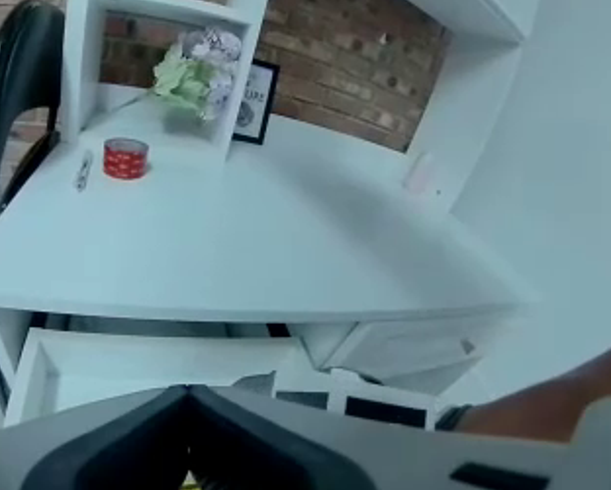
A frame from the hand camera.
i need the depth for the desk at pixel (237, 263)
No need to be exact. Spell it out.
twenty-nine centimetres
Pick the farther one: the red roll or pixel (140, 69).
pixel (140, 69)
